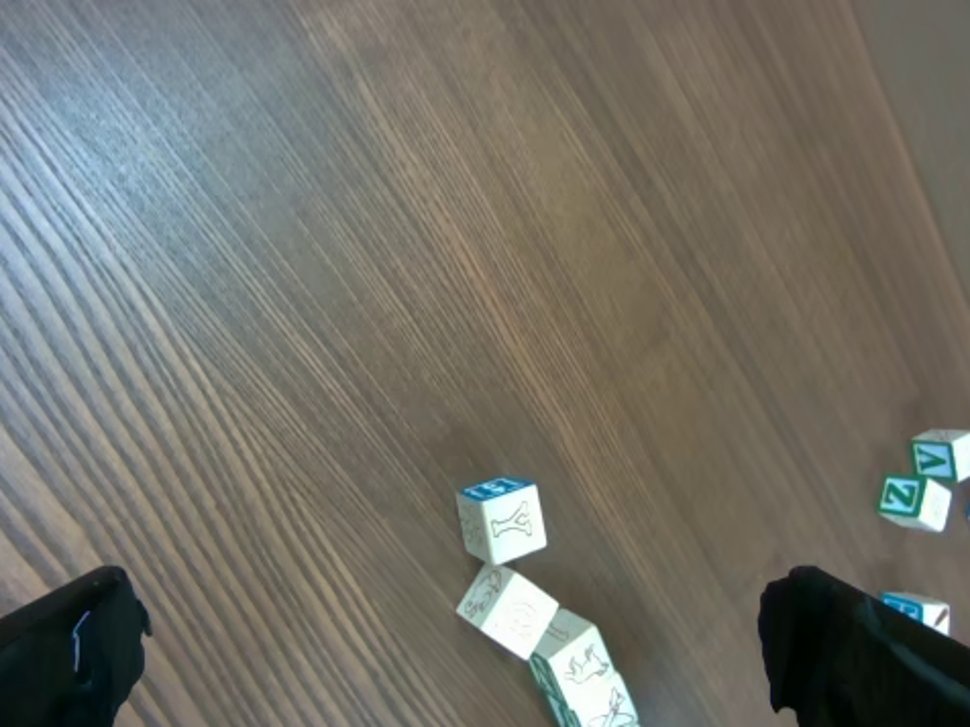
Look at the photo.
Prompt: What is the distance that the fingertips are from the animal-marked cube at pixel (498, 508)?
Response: Approx. 0.204 m

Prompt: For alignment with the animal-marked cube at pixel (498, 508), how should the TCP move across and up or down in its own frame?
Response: 0.017 m right and 0.114 m down

